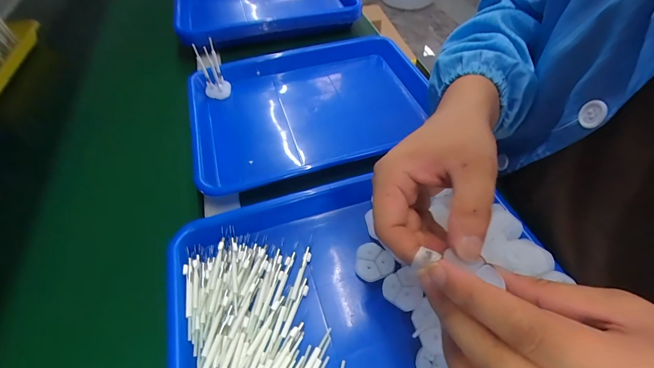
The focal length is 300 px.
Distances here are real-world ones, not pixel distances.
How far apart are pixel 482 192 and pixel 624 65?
0.431 ft

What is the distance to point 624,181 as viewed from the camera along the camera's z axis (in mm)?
214

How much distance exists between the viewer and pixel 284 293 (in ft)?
0.900

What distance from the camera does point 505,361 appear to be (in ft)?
0.435

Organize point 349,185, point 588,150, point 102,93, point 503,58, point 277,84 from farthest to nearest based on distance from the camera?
point 102,93
point 277,84
point 349,185
point 503,58
point 588,150

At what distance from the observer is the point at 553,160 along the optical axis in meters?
0.264

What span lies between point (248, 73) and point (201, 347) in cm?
38.7

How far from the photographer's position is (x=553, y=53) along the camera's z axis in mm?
247

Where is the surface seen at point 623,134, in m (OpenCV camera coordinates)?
(0.206, -0.034, 0.208)

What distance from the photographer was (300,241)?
30.8 cm

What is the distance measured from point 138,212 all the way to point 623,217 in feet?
2.608

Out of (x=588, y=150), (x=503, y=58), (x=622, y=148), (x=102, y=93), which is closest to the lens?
(x=622, y=148)

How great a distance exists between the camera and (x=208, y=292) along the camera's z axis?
0.257 meters

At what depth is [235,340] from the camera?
0.244 metres

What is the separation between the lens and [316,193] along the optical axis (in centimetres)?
31.9

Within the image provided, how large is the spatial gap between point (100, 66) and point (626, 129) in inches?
40.97

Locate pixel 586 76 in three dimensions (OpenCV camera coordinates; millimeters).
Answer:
(192, -79, 222)

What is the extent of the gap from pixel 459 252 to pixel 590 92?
16.7 cm

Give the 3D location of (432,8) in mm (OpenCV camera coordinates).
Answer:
(837, -1393, 2379)

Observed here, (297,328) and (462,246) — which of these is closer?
(462,246)

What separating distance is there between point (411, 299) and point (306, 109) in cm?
29.0

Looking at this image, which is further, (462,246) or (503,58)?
(503,58)

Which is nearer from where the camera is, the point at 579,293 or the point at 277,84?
the point at 579,293
